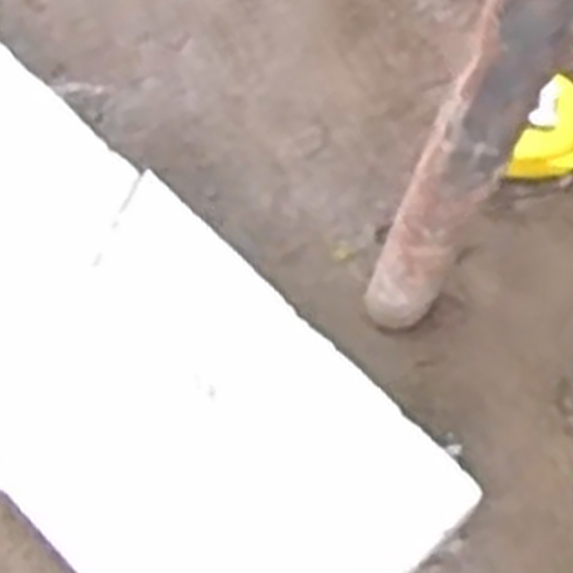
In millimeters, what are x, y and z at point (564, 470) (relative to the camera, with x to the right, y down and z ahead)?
(175, 116, 842)

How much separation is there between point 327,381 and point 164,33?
0.327 metres

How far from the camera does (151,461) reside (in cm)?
75.3

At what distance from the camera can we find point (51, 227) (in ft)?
2.658

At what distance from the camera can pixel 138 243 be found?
0.802 meters

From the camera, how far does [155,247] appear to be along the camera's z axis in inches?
31.55

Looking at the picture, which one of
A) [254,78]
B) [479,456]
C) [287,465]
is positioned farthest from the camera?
[254,78]

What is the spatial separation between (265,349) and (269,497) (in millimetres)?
87

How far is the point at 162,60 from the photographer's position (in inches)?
37.64

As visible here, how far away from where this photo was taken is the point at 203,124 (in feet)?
3.106

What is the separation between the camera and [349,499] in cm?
75.7

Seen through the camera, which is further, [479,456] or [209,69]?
[209,69]

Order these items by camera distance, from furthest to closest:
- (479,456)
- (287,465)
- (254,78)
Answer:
(254,78), (479,456), (287,465)

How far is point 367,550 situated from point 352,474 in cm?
4.3

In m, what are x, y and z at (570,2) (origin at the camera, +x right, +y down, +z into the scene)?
(0.114, -0.114, 0.528)

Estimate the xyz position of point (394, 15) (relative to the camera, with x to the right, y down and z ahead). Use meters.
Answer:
(0.079, -0.200, 0.965)

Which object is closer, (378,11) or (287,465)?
(287,465)

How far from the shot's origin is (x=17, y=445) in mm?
761

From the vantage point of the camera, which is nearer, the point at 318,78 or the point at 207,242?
the point at 207,242

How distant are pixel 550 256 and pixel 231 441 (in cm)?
27.5

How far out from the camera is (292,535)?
0.751m

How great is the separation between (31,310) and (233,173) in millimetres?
212

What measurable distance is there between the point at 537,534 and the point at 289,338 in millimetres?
204
